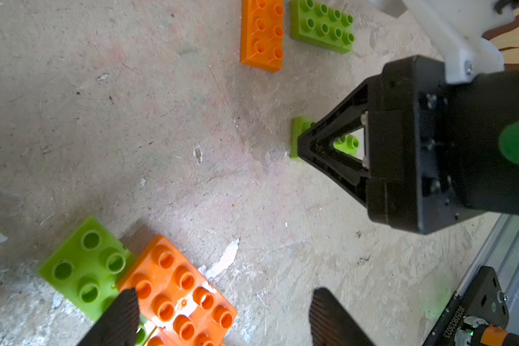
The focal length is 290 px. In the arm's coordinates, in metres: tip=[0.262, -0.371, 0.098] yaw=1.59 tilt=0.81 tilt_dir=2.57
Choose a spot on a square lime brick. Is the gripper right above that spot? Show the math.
Square lime brick: pixel (84, 267)
Where the gripper would land: (166, 266)
Offset right in the image ~ -0.037 m
Offset up in the image ~ 0.002 m
Image right, in the arm's axes = (cos(yaw), sin(yaw)) = (cos(1.59), sin(1.59)) = (-0.019, 1.000)
Image up, in the arm's axes = (-sin(yaw), cos(yaw)) = (-1.000, -0.019)
Move = offset right * image right + offset up * image up = -0.037 * (-0.019, 1.000) + 0.002 * (-1.000, -0.019) = (-0.001, -0.037) m
Target = tip + move = (0.262, -0.371) + (-0.001, -0.037) = (0.261, -0.408) m
Length of the move = sqrt((-0.001)**2 + (-0.037)**2) = 0.037 m
Lined up (within 0.02 m)? 0.037 >= 0.02, so no
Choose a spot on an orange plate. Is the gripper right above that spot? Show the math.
Orange plate: pixel (261, 22)
Where the gripper would land: (166, 266)
Offset right in the image ~ 0.067 m
Offset up in the image ~ 0.147 m
Image right, in the arm's axes = (cos(yaw), sin(yaw)) = (cos(1.59), sin(1.59)) = (-0.019, 1.000)
Image up, in the arm's axes = (-sin(yaw), cos(yaw)) = (-1.000, -0.019)
Move = offset right * image right + offset up * image up = 0.067 * (-0.019, 1.000) + 0.147 * (-1.000, -0.019) = (-0.148, 0.064) m
Target = tip + move = (0.262, -0.371) + (-0.148, 0.064) = (0.114, -0.307) m
Length of the move = sqrt((-0.148)**2 + 0.064**2) = 0.161 m
Lined up (within 0.02 m)? 0.161 >= 0.02, so no
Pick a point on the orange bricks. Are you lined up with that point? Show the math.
Orange bricks: pixel (185, 304)
Where the gripper would land: (166, 266)
Offset right in the image ~ 0.013 m
Offset up in the image ~ -0.020 m
Image right, in the arm's axes = (cos(yaw), sin(yaw)) = (cos(1.59), sin(1.59)) = (-0.019, 1.000)
Image up, in the arm's axes = (-sin(yaw), cos(yaw)) = (-1.000, -0.019)
Move = offset right * image right + offset up * image up = 0.013 * (-0.019, 1.000) + (-0.020) * (-1.000, -0.019) = (0.020, 0.013) m
Target = tip + move = (0.262, -0.371) + (0.020, 0.013) = (0.282, -0.358) m
Length of the move = sqrt(0.020**2 + 0.013**2) = 0.024 m
Lined up (within 0.02 m)? 0.024 >= 0.02, so no
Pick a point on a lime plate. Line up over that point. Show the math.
Lime plate: pixel (322, 22)
Where the gripper would land: (166, 266)
Offset right in the image ~ 0.133 m
Offset up in the image ~ 0.166 m
Image right, in the arm's axes = (cos(yaw), sin(yaw)) = (cos(1.59), sin(1.59)) = (-0.019, 1.000)
Image up, in the arm's axes = (-sin(yaw), cos(yaw)) = (-1.000, -0.019)
Move = offset right * image right + offset up * image up = 0.133 * (-0.019, 1.000) + 0.166 * (-1.000, -0.019) = (-0.169, 0.130) m
Target = tip + move = (0.262, -0.371) + (-0.169, 0.130) = (0.093, -0.241) m
Length of the move = sqrt((-0.169)**2 + 0.130**2) = 0.213 m
Lined up before moving (within 0.02 m)? 0.213 >= 0.02, so no
